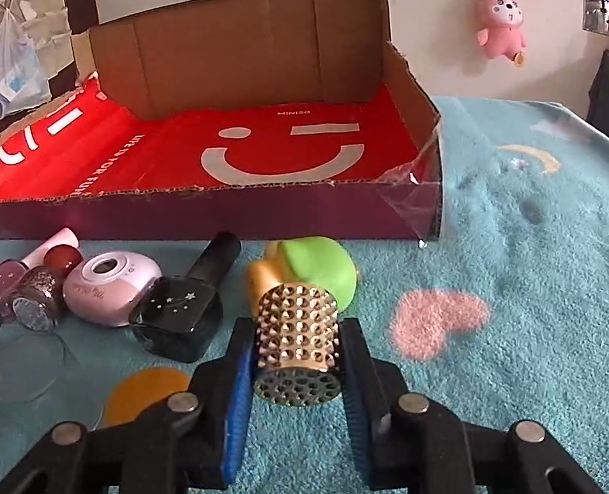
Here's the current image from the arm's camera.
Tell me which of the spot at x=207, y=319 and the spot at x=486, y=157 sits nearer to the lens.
The spot at x=207, y=319

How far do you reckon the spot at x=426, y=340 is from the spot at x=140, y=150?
30.9 cm

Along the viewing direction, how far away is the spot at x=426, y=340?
15.9 cm

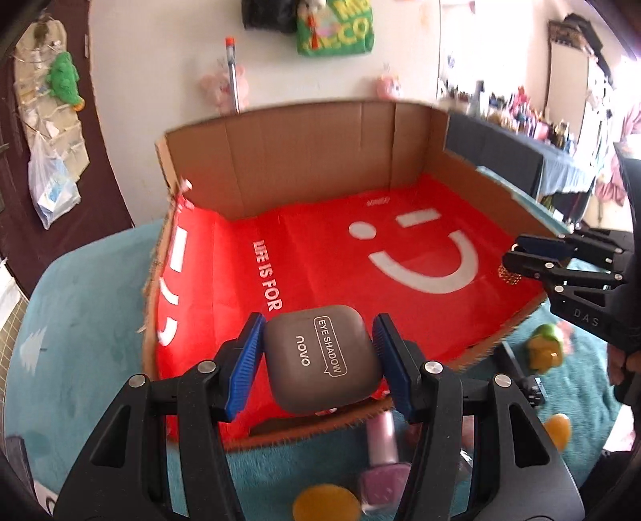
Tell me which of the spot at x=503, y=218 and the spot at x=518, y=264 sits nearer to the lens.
The spot at x=518, y=264

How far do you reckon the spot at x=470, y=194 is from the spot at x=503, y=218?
6.1 cm

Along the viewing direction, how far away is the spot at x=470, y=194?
27.6 cm

